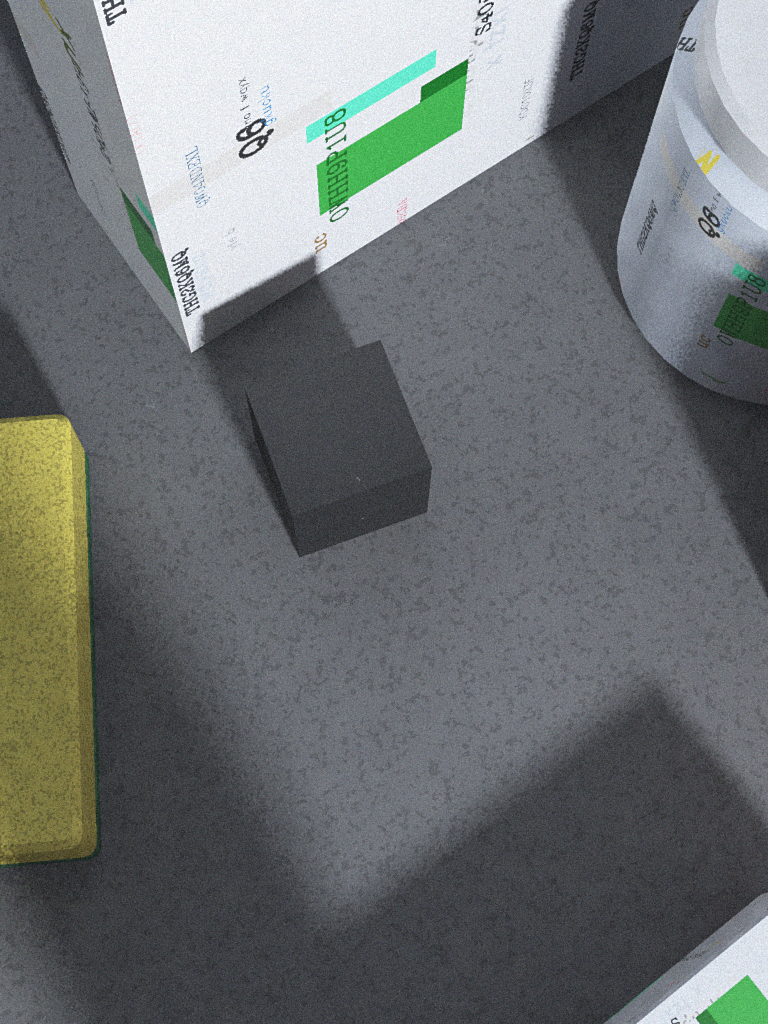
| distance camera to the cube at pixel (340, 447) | 0.38 m |
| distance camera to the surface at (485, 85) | 0.40 m |
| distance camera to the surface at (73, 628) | 0.37 m |
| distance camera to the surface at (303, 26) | 0.32 m |
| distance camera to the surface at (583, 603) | 0.40 m |
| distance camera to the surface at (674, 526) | 0.41 m |
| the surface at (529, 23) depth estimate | 0.38 m |
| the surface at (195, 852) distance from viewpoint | 0.38 m |
